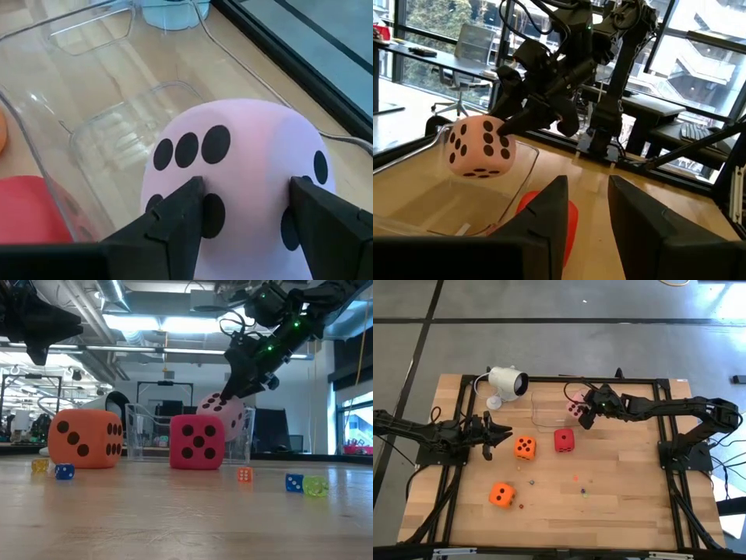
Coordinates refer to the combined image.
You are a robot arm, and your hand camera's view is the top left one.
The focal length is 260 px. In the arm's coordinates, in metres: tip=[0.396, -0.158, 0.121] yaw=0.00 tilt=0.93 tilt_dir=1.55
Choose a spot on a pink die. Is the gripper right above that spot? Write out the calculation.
Pink die: at (235, 173)
Spot straight below the gripper: (250, 188)
Gap right in the picture ~ -0.007 m
Gap up in the picture ~ 0.000 m
Picture right, in the arm's axes = (cos(yaw), sin(yaw)) = (cos(0.00), sin(0.00)) = (1.000, 0.000)
Picture up, in the arm's axes = (-sin(yaw), cos(yaw)) = (0.000, 1.000)
Move = gap right * picture right + gap up * picture up = -0.007 * (1.000, 0.000) + 0.000 * (0.000, 1.000) = (-0.007, 0.000) m
New position = tip + move = (0.396, -0.158) + (-0.007, 0.000) = (0.389, -0.158) m
Length of the move = sqrt((-0.007)**2 + 0.000**2) = 0.007 m
Lined up (within 0.02 m)? 0.007 < 0.02, so yes
